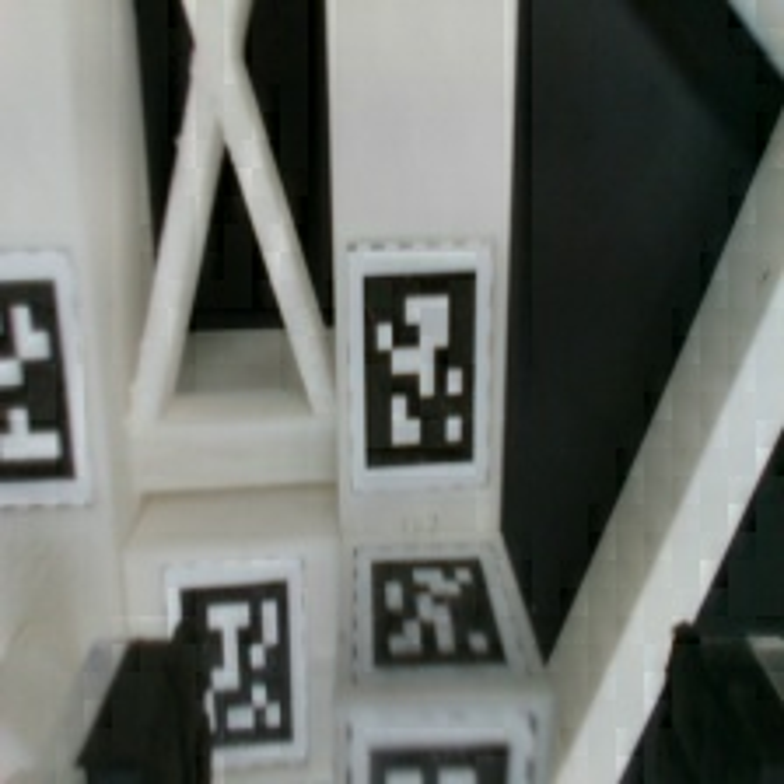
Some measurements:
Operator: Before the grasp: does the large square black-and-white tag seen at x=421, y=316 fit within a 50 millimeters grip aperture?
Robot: Yes
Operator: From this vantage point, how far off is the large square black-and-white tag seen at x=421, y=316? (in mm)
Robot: Around 97 millimeters
